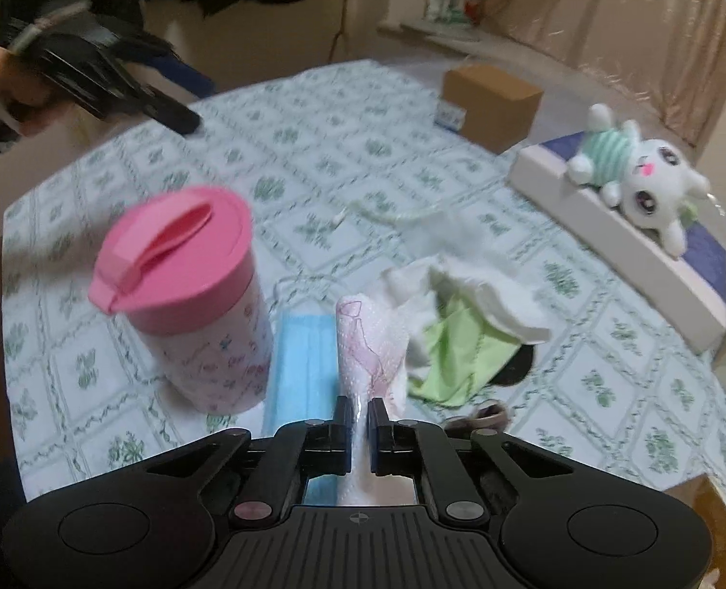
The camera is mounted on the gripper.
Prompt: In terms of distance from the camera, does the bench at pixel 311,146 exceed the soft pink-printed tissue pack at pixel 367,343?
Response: Yes.

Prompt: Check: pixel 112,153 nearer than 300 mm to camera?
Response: No.

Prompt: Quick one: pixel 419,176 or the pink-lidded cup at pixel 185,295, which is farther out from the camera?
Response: Pixel 419,176.

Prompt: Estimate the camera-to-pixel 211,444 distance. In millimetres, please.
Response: 78 mm.

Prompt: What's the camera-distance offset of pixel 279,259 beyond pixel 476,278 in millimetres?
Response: 81 mm.

